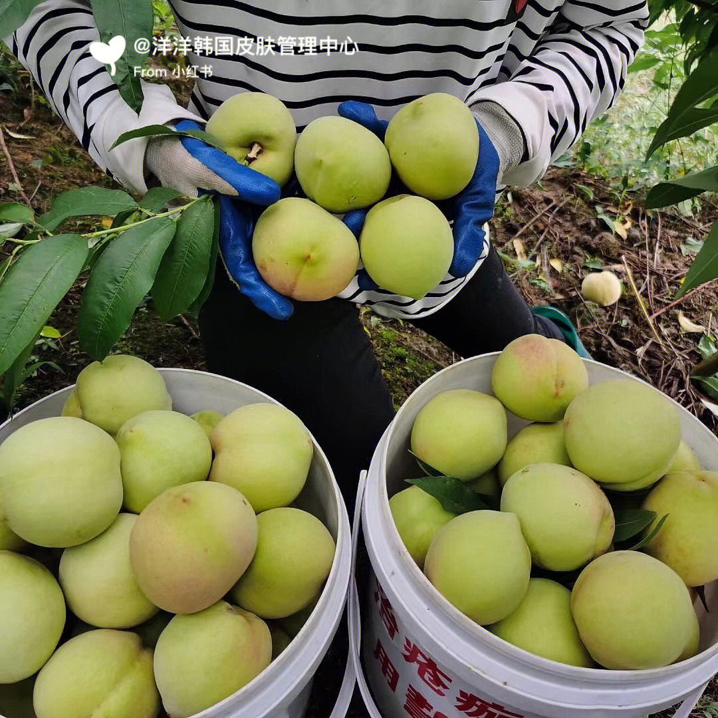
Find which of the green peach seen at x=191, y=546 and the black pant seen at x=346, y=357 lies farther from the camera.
The black pant.
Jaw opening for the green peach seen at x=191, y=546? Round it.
3 inches.
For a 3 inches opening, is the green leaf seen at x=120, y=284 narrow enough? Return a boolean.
True
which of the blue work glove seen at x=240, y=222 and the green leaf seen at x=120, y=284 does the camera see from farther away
The blue work glove.
